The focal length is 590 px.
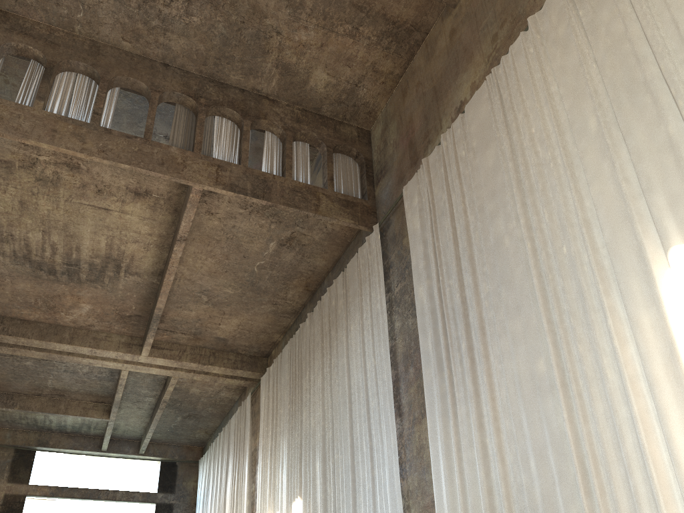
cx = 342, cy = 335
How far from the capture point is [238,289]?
47.2ft

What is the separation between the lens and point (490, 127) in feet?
26.8

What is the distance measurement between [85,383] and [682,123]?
18040 mm

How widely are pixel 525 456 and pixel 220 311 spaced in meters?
10.4

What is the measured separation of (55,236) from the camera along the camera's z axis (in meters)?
12.4

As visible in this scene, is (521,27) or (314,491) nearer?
(521,27)

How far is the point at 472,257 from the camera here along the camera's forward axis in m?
8.05

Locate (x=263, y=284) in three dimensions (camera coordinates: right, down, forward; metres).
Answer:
(-1.90, -1.25, 14.20)

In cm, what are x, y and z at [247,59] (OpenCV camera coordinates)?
(-182, -533, 1130)

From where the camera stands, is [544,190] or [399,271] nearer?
[544,190]

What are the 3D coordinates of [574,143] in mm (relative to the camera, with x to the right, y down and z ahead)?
(2619, -2166, 6624)

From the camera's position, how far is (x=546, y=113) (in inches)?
281

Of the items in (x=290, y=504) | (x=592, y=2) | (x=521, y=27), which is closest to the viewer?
(x=592, y=2)

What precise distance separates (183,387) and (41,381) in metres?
4.40

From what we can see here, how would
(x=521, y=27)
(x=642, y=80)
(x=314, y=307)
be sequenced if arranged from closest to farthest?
(x=642, y=80), (x=521, y=27), (x=314, y=307)

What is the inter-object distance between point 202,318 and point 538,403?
10.9 meters

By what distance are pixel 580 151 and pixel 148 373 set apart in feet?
49.8

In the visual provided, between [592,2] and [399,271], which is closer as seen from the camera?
[592,2]

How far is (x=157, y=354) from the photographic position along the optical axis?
1636 cm

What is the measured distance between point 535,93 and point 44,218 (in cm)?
958

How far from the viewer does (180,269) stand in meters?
13.6

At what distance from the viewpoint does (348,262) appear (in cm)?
1283

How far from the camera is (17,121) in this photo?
9400 mm
